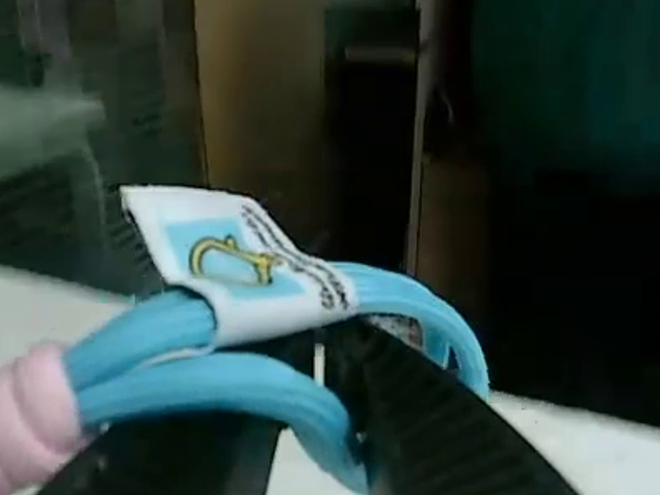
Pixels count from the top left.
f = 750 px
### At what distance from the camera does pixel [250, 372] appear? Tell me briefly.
Maybe 4.4in.

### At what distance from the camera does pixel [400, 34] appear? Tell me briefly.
Maybe 65.7in.

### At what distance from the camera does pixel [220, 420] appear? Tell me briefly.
Maybe 4.3in.

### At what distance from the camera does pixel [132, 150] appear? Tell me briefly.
Maybe 40.5in.

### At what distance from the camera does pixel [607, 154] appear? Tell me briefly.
Maybe 33.3in.

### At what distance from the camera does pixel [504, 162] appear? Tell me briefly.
Maybe 37.8in.

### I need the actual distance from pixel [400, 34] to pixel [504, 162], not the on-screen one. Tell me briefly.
It's about 31.5in.

